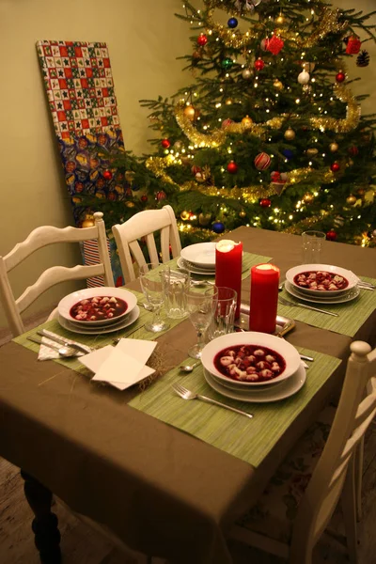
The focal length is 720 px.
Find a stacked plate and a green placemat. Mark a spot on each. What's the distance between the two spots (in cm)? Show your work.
Stacked plate: pixel (253, 367), depth ≈ 168.0 cm
Green placemat: pixel (225, 420), depth ≈ 156.3 cm
Difference in the image plane ≈ 12.4 cm
Depth difference = 168.0 − 156.3 = 11.7 cm
Straight-line distance = √(difference in the image plane² + depth difference²) = √(12.4² + 11.7²) = 17.0 cm
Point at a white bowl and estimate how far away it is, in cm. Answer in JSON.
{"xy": [251, 340], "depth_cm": 179.1}
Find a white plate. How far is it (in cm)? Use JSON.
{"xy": [262, 394], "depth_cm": 162.5}
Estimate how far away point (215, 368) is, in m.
1.67
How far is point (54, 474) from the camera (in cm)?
158.5
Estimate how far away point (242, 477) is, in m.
1.43
